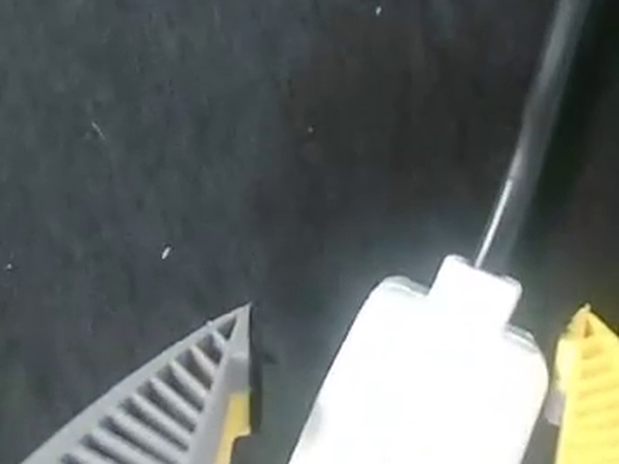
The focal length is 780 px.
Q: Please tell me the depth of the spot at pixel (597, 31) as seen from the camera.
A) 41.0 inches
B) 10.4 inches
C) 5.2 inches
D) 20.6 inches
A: C
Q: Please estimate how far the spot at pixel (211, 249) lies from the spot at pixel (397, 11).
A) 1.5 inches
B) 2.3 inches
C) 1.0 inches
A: B
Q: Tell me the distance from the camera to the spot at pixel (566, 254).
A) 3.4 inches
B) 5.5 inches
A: B
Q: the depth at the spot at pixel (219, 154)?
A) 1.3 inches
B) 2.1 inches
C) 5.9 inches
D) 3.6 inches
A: C
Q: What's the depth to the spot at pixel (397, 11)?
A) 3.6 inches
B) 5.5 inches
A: B
